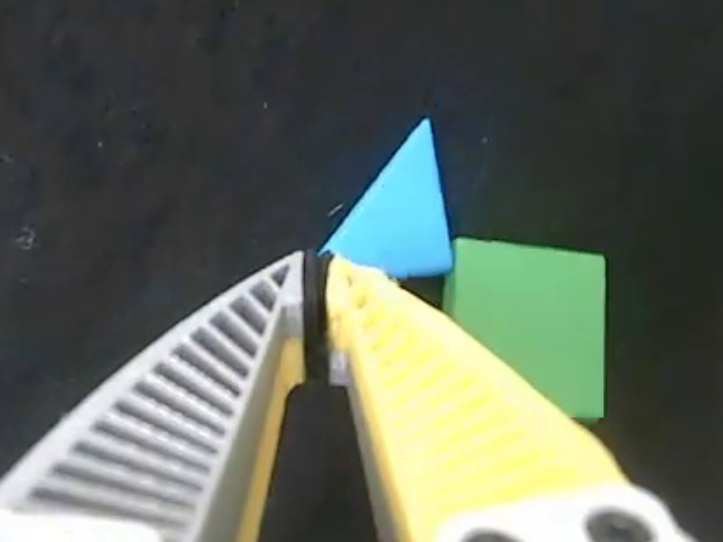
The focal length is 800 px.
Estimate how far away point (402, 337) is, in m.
0.110
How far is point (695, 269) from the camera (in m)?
0.194
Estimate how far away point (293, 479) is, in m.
0.164
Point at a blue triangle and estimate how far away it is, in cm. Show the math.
Position in the image: (400, 207)
Edges: (373, 182), (452, 244)
Size in the image = sqrt((452 - 373)^2 + (244 - 182)^2) = 100 px
True size ≈ 2.2 cm
Depth = focal length * true size / size in the image = 800 * 2.2 / 100 = 17.6 cm
